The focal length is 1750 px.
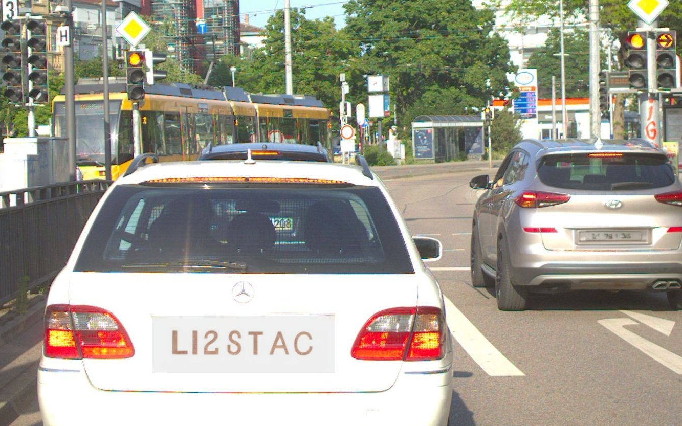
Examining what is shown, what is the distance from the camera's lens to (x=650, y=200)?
51.9 feet

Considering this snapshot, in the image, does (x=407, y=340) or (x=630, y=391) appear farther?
(x=630, y=391)

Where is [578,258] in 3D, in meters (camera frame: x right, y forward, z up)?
(2.14, 15.83, -0.40)

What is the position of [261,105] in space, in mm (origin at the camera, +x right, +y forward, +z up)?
(-2747, 60653, 3690)

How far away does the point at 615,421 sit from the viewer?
10.1 meters

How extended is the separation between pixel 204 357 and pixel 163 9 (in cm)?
2180

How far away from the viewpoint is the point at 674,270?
15.7 meters

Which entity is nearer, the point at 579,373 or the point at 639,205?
the point at 579,373

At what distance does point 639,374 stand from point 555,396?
56.3 inches

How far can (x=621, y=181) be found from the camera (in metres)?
15.9

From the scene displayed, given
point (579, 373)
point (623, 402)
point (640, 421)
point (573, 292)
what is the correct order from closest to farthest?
point (640, 421) < point (623, 402) < point (579, 373) < point (573, 292)

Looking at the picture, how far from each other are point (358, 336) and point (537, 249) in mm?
9218

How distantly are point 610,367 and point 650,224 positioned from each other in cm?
363

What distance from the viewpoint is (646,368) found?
1238 centimetres

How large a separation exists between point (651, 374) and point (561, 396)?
1338 millimetres

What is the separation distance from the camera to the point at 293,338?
6952 mm

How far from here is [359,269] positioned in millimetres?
7011

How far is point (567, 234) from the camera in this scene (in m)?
15.9

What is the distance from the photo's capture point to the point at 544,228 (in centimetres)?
1605

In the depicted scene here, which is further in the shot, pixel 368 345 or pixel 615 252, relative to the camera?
pixel 615 252

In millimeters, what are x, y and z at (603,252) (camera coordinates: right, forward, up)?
(2366, 15810, -350)

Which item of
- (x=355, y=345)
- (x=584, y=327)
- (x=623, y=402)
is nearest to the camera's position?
(x=355, y=345)

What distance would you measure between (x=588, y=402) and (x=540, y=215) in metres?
5.34
